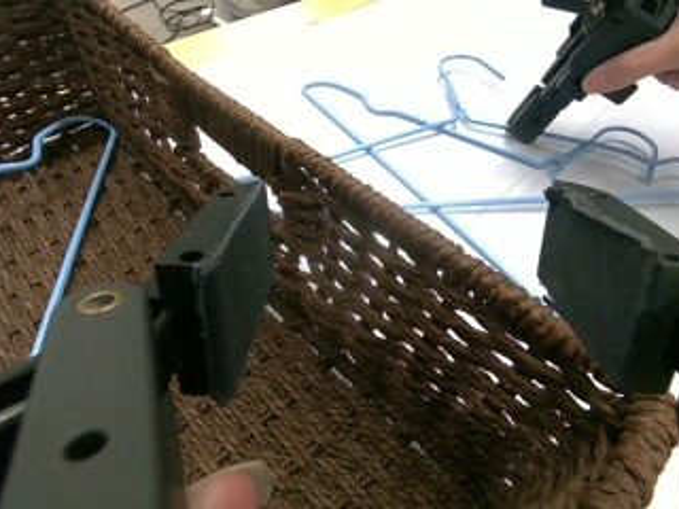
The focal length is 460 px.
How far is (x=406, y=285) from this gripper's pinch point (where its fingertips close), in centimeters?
5.5

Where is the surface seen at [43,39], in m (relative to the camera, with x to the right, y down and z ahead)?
(-0.187, -0.137, 0.307)

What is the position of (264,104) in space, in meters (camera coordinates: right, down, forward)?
(-0.063, -0.128, 0.399)

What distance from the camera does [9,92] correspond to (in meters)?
0.31

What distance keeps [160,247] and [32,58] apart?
15.2 cm

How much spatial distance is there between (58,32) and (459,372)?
12.85 inches

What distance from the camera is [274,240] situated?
22.3 cm

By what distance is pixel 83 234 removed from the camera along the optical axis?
0.954 feet

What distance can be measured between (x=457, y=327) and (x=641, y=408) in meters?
0.06

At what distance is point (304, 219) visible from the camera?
19.2cm

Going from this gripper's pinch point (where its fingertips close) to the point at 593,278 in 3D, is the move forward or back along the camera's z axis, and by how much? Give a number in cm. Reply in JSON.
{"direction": "back", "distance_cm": 1.8}

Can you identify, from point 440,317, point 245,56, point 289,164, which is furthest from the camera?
point 245,56

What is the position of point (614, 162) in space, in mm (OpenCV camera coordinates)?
(220, -74, 351)

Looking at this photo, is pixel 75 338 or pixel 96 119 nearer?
pixel 75 338

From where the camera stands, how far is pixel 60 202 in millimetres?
311

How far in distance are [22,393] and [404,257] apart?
0.11 m

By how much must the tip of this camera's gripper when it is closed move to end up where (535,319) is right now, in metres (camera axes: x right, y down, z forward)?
(0.039, 0.022, 0.012)

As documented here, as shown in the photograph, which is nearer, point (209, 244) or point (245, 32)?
point (209, 244)

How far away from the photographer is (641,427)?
97 millimetres

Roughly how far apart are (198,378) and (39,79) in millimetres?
322

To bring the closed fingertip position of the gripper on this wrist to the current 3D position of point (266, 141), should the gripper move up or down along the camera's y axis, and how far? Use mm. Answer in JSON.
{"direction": "up", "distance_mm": 40}

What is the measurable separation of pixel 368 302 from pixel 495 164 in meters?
0.22

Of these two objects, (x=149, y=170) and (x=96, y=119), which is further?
(x=96, y=119)

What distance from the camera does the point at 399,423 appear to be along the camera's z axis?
8.40 inches

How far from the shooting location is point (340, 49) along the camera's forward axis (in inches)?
18.37

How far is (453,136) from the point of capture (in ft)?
1.22

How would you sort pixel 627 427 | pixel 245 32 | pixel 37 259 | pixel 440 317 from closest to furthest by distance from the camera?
pixel 627 427 → pixel 440 317 → pixel 37 259 → pixel 245 32
